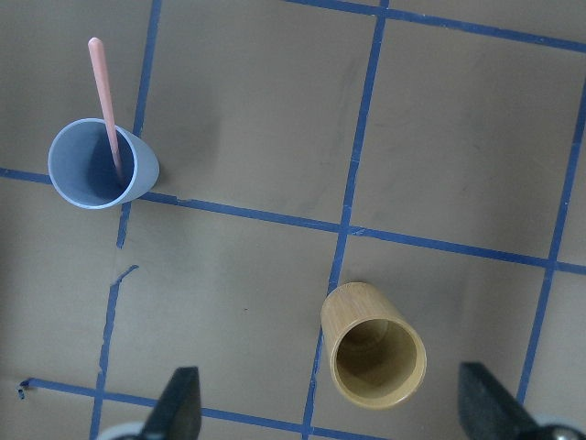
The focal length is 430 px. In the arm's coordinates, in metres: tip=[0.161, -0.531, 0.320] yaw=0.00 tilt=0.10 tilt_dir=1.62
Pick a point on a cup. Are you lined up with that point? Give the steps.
Cup: at (97, 170)
Spot straight below the gripper: (308, 267)
Error right in the picture: about -0.219 m
Error up in the picture: about 0.111 m
Picture right, in the arm's axes = (cos(yaw), sin(yaw)) = (cos(0.00), sin(0.00)) = (1.000, 0.000)
Picture up, in the arm's axes = (-sin(yaw), cos(yaw)) = (0.000, 1.000)
Move = error right * picture right + error up * picture up = -0.219 * (1.000, 0.000) + 0.111 * (0.000, 1.000) = (-0.219, 0.111) m
Goal = tip + move = (0.161, -0.531) + (-0.219, 0.111) = (-0.058, -0.420) m
Length of the move = sqrt((-0.219)^2 + 0.111^2) = 0.246 m
Lined up (within 0.02 m)? 0.246 >= 0.02, so no
